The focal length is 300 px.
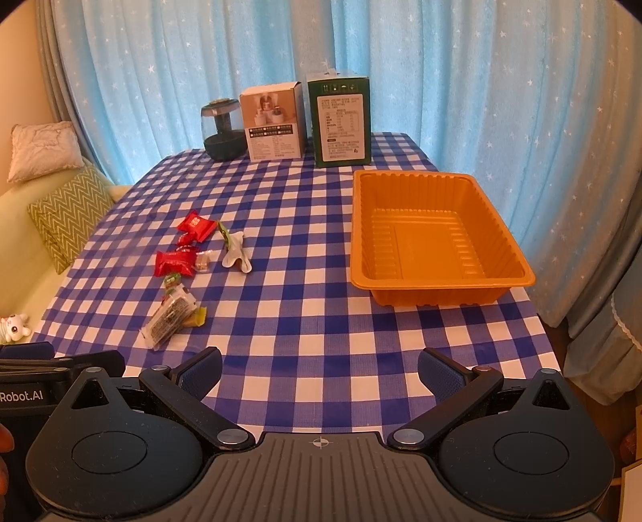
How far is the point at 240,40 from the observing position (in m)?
0.73

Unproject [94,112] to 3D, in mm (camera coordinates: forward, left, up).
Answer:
(1013, 1132, 829)

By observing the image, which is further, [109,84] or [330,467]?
[109,84]

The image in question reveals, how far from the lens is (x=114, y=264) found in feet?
1.53

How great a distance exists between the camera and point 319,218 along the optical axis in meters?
0.50

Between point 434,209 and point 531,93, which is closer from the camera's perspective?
point 434,209

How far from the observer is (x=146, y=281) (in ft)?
1.40

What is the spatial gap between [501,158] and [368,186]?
0.62m

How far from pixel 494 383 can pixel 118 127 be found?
5.335ft

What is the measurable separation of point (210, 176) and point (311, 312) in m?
0.50

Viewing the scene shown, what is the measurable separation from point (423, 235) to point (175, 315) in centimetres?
37.6

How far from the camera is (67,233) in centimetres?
97.1

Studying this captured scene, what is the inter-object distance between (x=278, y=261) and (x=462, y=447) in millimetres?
401

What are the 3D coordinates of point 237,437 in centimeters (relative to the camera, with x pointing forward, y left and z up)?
(5.7, 1.8, -3.4)

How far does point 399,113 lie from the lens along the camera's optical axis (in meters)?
0.79

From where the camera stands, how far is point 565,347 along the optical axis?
102.3 cm

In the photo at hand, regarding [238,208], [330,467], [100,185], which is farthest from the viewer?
[100,185]

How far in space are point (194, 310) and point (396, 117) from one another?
794 millimetres

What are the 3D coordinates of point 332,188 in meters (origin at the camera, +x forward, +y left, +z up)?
(0.573, -0.025, 0.176)

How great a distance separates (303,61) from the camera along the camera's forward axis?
2.280 ft

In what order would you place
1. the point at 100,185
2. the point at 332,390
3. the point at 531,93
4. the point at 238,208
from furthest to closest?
the point at 100,185 > the point at 531,93 > the point at 238,208 > the point at 332,390

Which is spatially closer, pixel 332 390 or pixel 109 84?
pixel 332 390

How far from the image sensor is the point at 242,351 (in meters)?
0.33
